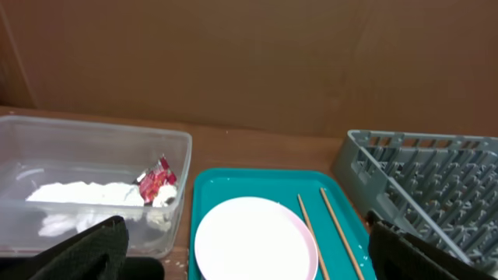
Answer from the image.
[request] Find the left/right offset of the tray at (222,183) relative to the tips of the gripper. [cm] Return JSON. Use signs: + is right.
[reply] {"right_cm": -5.6}
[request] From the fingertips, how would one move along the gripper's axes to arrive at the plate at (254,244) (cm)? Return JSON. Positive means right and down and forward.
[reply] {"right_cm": 0.8, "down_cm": 25.1, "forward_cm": 21.6}
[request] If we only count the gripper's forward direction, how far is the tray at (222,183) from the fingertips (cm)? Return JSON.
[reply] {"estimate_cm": 34.8}
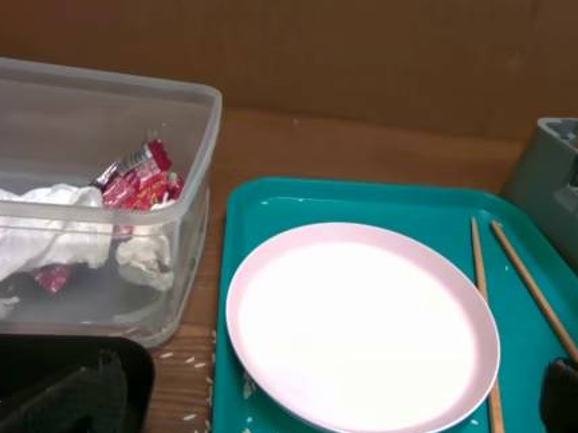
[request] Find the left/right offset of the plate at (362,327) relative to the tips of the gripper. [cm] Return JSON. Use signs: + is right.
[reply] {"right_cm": 2.0}
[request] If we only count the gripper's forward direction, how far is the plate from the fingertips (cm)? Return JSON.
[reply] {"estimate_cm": 17.4}
